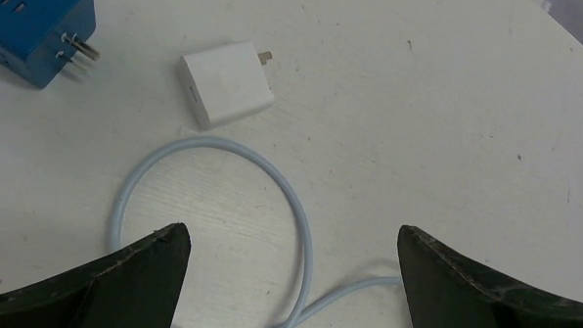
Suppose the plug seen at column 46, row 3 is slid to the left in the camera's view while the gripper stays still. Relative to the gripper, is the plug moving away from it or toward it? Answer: Away from it.
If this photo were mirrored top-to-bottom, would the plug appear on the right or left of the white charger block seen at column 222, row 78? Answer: Left.
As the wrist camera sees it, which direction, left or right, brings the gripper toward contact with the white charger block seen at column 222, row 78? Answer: Left.
